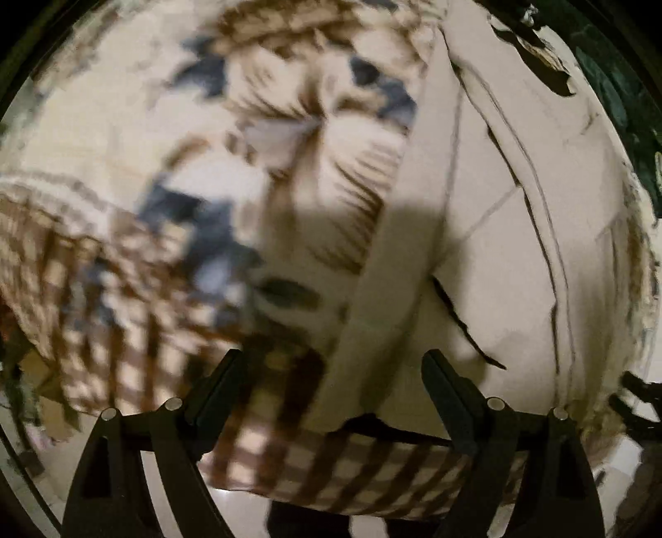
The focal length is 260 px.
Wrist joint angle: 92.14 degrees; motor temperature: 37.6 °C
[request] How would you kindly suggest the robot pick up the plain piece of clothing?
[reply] Please pinch a fold of the fabric gently and lift it slowly, so that it doesn't snag or drag the bedding along.
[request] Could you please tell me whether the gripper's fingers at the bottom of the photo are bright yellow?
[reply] No, they're black.
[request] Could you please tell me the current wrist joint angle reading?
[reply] The wrist joint angle reading is 92.14 degrees.
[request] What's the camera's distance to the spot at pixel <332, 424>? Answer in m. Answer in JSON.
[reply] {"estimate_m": 0.101}
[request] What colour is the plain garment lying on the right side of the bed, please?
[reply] The plain garment is beige.
